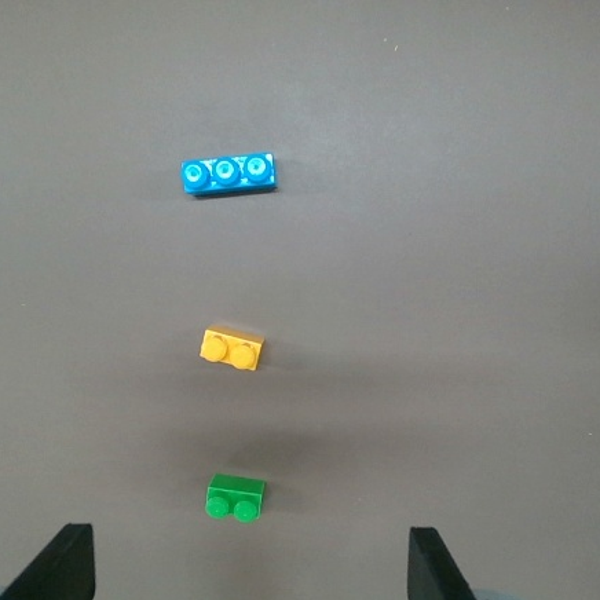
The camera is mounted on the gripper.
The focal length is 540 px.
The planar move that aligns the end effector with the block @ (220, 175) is 5.8 cm left and 19.2 cm up.
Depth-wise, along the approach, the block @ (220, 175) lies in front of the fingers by 39.5 cm.
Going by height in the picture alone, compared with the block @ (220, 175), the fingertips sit lower.
